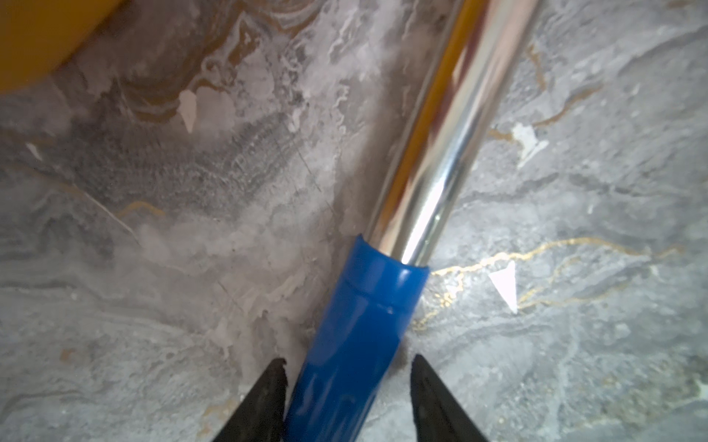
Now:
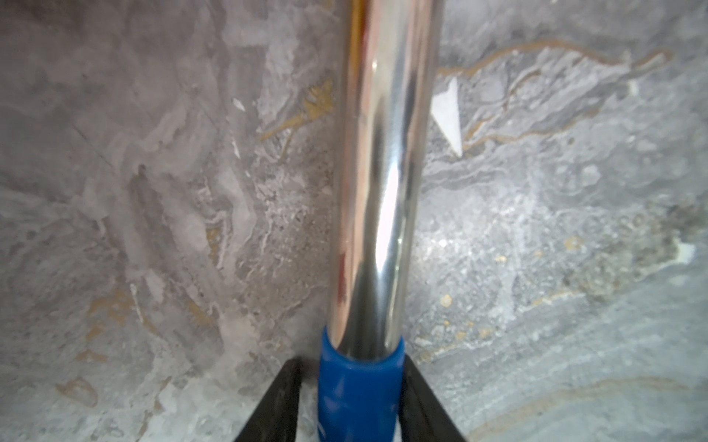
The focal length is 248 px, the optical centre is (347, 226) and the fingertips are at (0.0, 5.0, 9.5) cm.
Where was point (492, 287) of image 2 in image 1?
[540, 412]
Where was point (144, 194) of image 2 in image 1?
[263, 331]
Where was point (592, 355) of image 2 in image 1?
out of view
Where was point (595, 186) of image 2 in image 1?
[626, 339]
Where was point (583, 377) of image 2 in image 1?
out of view
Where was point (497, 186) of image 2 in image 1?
[545, 336]
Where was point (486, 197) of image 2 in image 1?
[536, 344]
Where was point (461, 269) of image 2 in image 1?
[514, 397]
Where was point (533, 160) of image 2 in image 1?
[574, 318]
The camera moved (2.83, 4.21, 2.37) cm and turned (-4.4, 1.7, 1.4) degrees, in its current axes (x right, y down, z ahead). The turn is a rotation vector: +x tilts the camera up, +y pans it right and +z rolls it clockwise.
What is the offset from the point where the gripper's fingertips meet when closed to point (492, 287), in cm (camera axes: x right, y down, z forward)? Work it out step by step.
Same point in image 1: (540, 412)
Lens distortion: small, but non-square pixels can throw off triangulation
Estimated depth ≈ 8.6 cm
Right of the camera = (x - centre x) × depth / focal length = (492 - 347) × 8.6 / 248 = 5.0 cm
Down from the camera = (y - centre y) × depth / focal length = (287 - 226) × 8.6 / 248 = 2.1 cm
From the fingertips = (right, down, depth) - fingertips = (5.0, 2.1, 8.6) - (0.0, 5.0, 9.5) = (5.0, -2.9, -0.9) cm
If I closed now, would that point be between the fingertips? no
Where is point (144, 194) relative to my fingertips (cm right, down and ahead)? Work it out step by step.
Same point in image 1: (263, 331)
Lens distortion: small, but non-square pixels can throw off triangulation
Estimated depth ≈ 7.8 cm
Right of the camera = (x - centre x) × depth / focal length = (144 - 347) × 7.8 / 248 = -6.4 cm
Down from the camera = (y - centre y) × depth / focal length = (194 - 226) × 7.8 / 248 = -1.0 cm
From the fingertips = (right, down, depth) - fingertips = (-6.4, -1.0, 7.8) - (0.0, 5.0, 9.5) = (-6.4, -6.0, -1.7) cm
If I closed now, would that point be between the fingertips? no
